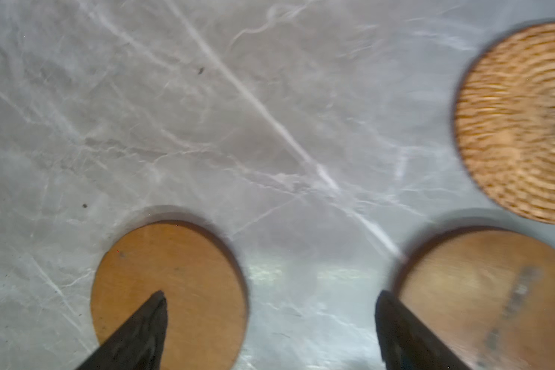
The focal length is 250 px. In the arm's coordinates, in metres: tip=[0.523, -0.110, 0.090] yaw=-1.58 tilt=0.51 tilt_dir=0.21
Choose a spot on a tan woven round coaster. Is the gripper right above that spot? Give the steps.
Tan woven round coaster: at (548, 109)
Where the gripper would land: (282, 249)
Offset right in the image ≈ 0.153 m
Offset up in the image ≈ 0.081 m
Image right, in the arm's axes = (cos(yaw), sin(yaw)) = (cos(-1.58), sin(-1.58)) = (-0.009, -1.000)
Image up, in the arm's axes = (-sin(yaw), cos(yaw)) = (1.000, -0.009)
Move = offset right × image right + offset up × image up = 0.153 × (-0.009, -1.000) + 0.081 × (1.000, -0.009) = (0.080, -0.154) m
New position = tip + move = (0.523, -0.110) + (0.080, -0.154) = (0.603, -0.264) m
Distance to move = √(0.080² + (-0.154)²) = 0.174 m
Lined up (within 0.02 m)? 0.174 ≥ 0.02, so no
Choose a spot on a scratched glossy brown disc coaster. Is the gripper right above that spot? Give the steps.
Scratched glossy brown disc coaster: at (170, 257)
Where the gripper would land: (282, 249)
Offset right in the image ≈ -0.073 m
Offset up in the image ≈ -0.005 m
Image right, in the arm's axes = (cos(yaw), sin(yaw)) = (cos(-1.58), sin(-1.58)) = (-0.009, -1.000)
Image up, in the arm's axes = (-sin(yaw), cos(yaw)) = (1.000, -0.009)
Move = offset right × image right + offset up × image up = -0.073 × (-0.009, -1.000) + (-0.005) × (1.000, -0.009) = (-0.004, 0.073) m
New position = tip + move = (0.523, -0.110) + (-0.004, 0.073) = (0.519, -0.037) m
Distance to move = √((-0.004)² + 0.073²) = 0.073 m
Lined up (within 0.02 m)? 0.073 ≥ 0.02, so no
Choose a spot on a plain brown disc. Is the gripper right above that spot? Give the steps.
Plain brown disc: at (493, 290)
Where the gripper would land: (282, 249)
Offset right in the image ≈ 0.122 m
Offset up in the image ≈ -0.016 m
Image right, in the arm's axes = (cos(yaw), sin(yaw)) = (cos(-1.58), sin(-1.58)) = (-0.009, -1.000)
Image up, in the arm's axes = (-sin(yaw), cos(yaw)) = (1.000, -0.009)
Move = offset right × image right + offset up × image up = 0.122 × (-0.009, -1.000) + (-0.016) × (1.000, -0.009) = (-0.017, -0.122) m
New position = tip + move = (0.523, -0.110) + (-0.017, -0.122) = (0.506, -0.232) m
Distance to move = √((-0.017)² + (-0.122)²) = 0.123 m
Lined up (within 0.02 m)? 0.123 ≥ 0.02, so no
